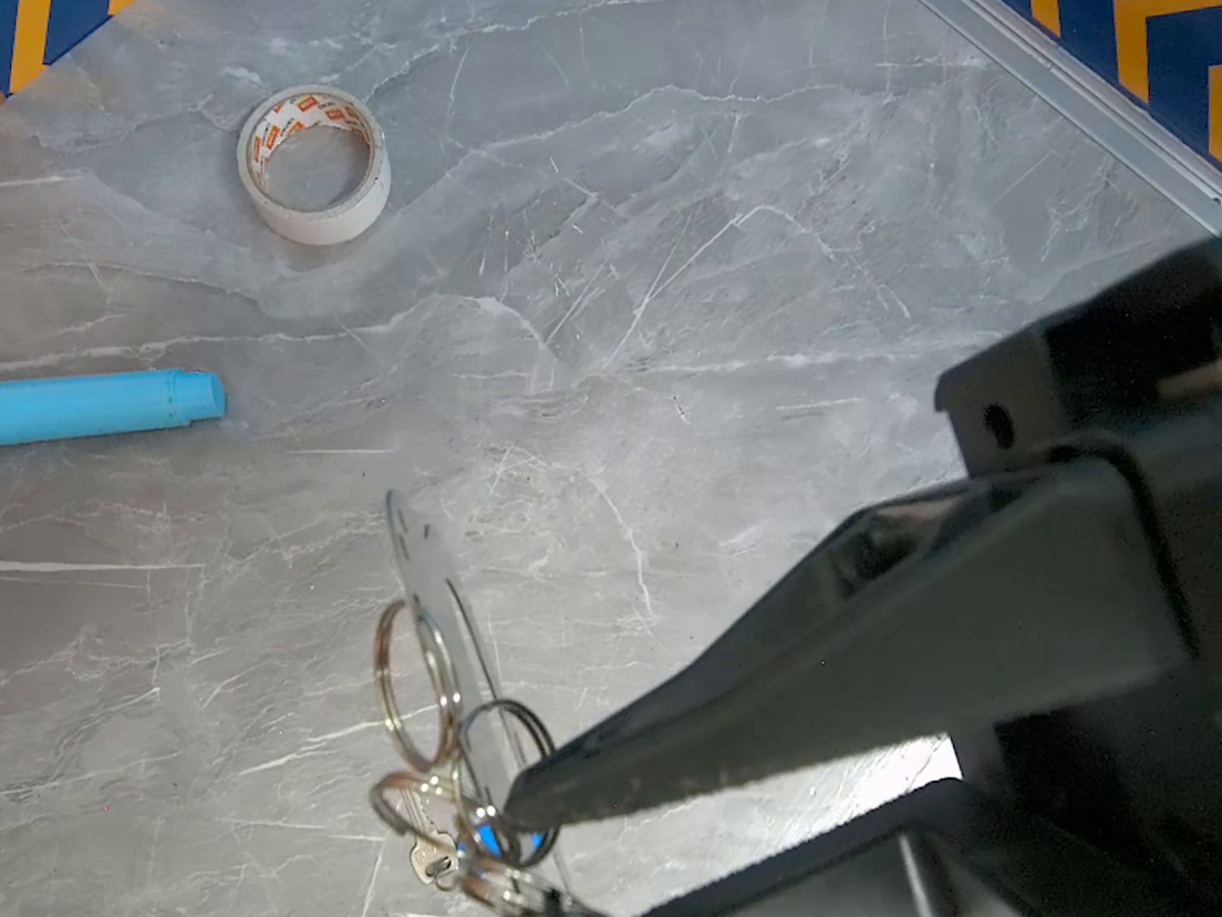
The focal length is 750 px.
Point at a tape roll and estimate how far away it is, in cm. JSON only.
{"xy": [304, 106], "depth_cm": 48.9}
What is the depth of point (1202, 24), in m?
0.520
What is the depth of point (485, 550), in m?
0.445
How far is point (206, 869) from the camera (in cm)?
40.5
